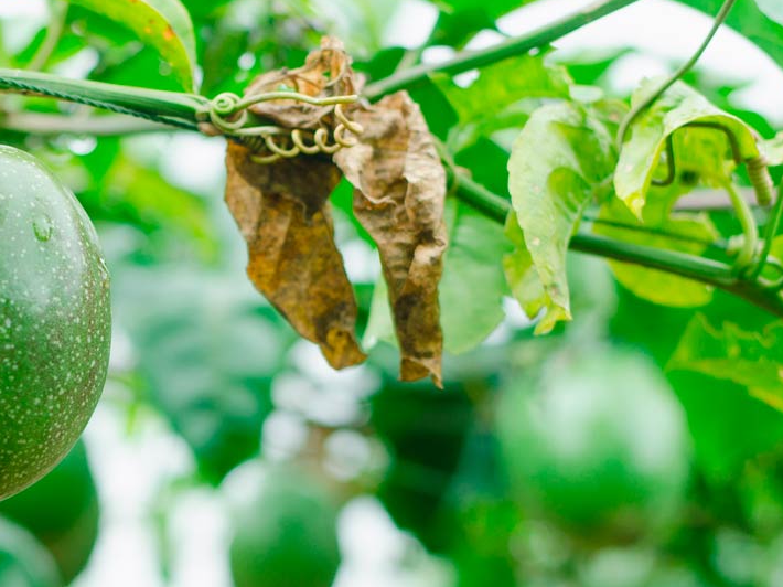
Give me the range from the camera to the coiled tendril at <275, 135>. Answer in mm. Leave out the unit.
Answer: 368
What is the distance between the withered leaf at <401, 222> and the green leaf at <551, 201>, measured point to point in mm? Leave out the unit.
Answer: 32
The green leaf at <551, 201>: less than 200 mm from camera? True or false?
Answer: false
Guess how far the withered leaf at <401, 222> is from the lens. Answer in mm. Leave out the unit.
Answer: 363
